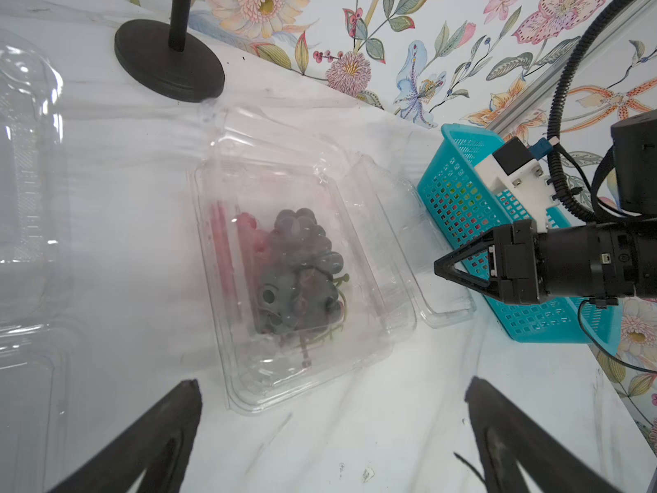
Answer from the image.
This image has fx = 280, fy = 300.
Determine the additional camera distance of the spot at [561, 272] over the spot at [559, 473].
My estimate is 15.7 centimetres.
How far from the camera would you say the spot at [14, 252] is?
Close to 17.9 centimetres.
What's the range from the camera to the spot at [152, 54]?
29.6 centimetres.
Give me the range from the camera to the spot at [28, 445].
14.7 centimetres from the camera.
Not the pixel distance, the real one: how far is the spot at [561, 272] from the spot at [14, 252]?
Looks like 38.5 centimetres.
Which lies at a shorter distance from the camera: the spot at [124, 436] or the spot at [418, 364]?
The closer one is the spot at [124, 436].
